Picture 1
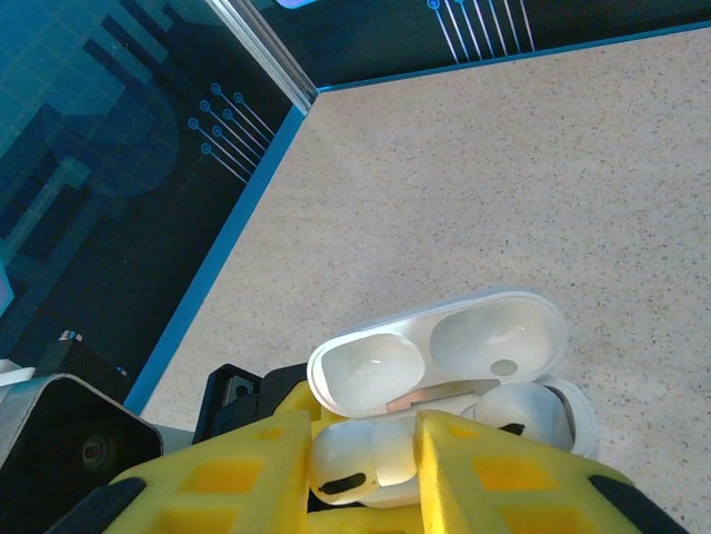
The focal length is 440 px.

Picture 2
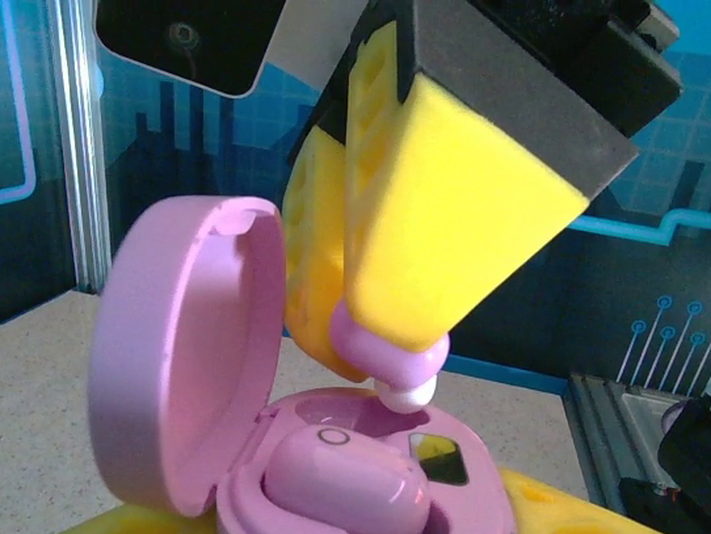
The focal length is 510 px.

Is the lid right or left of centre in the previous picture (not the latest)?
Right

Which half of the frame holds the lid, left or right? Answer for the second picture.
Left

